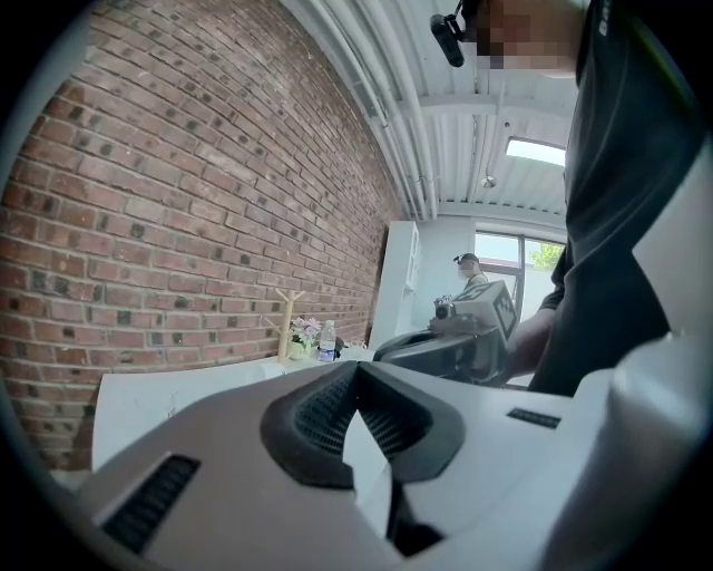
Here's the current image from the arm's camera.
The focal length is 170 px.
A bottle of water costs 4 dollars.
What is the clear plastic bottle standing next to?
The pink and white flowers
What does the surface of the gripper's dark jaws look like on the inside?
The inner faces are covered in a ridged, grid-like texture.
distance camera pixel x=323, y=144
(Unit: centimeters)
79.9 centimetres
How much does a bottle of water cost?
A bottle of water costs 4 dollars.
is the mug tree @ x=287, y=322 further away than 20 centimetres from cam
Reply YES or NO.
YES
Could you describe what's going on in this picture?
A gripper with dark ridged jaws is in the foreground, with a white table beyond it along a brick wall. On the table are a wooden stand with pegs, some flowers and a plastic bottle. A person in dark clothing stands close by on the right holding another gripper-like device, and someone in a cap is further back near a window.
